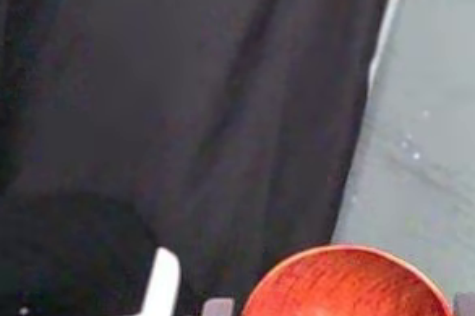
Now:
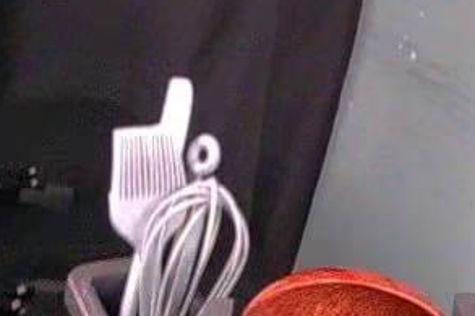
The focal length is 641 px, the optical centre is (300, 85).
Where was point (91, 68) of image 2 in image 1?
[94, 162]
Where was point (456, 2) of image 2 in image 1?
[459, 105]
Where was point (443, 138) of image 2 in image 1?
[446, 242]
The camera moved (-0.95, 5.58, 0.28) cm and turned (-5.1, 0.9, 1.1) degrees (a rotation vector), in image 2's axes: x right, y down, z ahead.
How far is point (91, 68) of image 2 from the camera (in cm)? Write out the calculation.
Match in image 1: (94, 162)
Lens distortion: small
Without the rotation = (94, 162) rotated by (5.1, -0.9, -1.1) degrees = (85, 109)
Disparity in y = 109 - 68 = 41 px
Pixels from centre = 109 - 85 = 24 px
Depth = (focal length * move down - pixels from centre * move ahead) / disparity = (641 * 5.58 - 24 * 0.28) / 41 = (3576.78 - 6.72) / 41 = 3570.06 / 41 = 87.1 cm
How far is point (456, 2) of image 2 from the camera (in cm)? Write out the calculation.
Match in image 1: (459, 105)
Lens distortion: small
Without the rotation = (459, 105) rotated by (5.1, -0.9, -1.1) degrees = (448, 45)
Disparity in y = 45 - 2 = 43 px
Pixels from centre = 45 - 85 = -40 px
Depth = (focal length * move down - pixels from centre * move ahead) / disparity = (641 * 5.58 - (-40) * 0.28) / 43 = (3576.78 - (-11.2)) / 43 = 3587.98 / 43 = 83.4 cm
